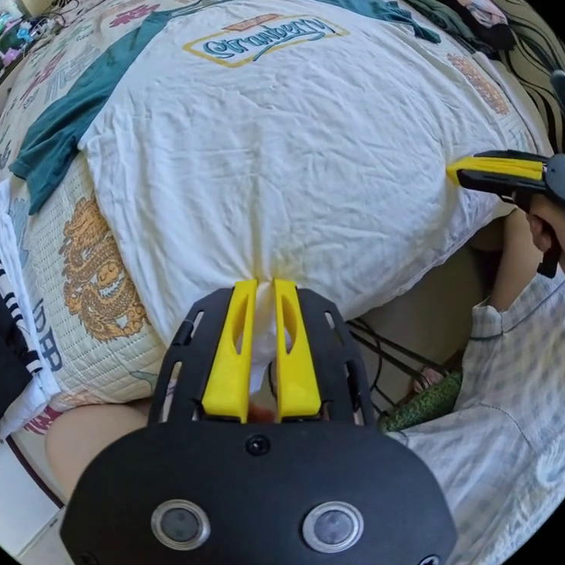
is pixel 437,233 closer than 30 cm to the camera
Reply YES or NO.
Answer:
YES.
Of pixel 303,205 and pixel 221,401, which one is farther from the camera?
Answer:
Pixel 303,205.
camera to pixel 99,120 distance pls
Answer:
16.5 cm.
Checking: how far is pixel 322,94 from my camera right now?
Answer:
18.0 cm.
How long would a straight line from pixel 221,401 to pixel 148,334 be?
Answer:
16.2 cm.
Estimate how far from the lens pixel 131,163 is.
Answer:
17.1 cm.
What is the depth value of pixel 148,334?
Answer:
18.0 cm.
